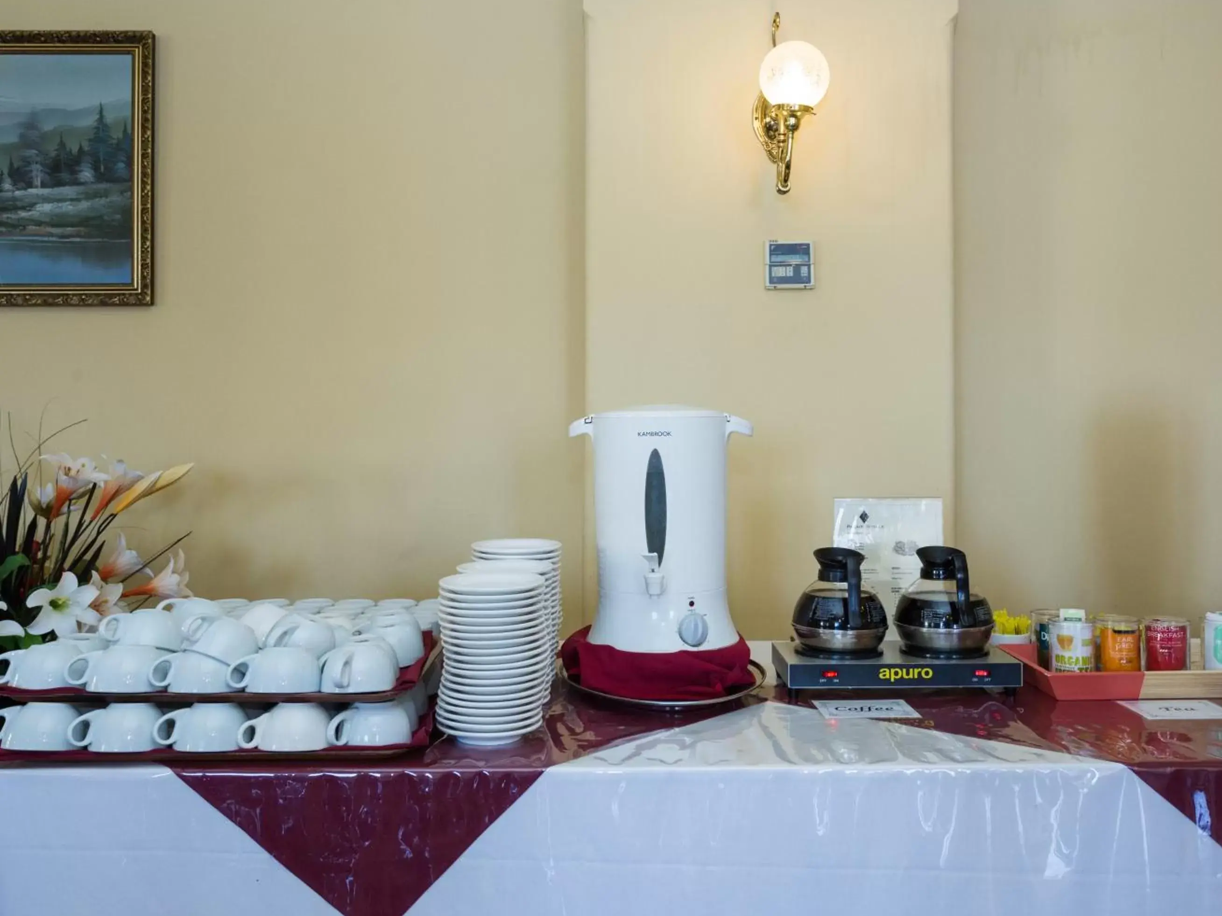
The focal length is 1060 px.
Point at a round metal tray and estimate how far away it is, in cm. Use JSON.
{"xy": [661, 703], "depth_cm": 158.6}
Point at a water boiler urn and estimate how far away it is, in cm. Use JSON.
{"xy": [661, 527], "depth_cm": 168.0}
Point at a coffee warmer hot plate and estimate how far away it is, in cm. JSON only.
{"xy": [891, 670], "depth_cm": 163.1}
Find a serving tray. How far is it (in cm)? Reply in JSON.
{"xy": [1152, 682], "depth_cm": 166.7}
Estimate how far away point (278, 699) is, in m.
1.362
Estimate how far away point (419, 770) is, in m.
1.338
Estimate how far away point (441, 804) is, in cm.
133.7
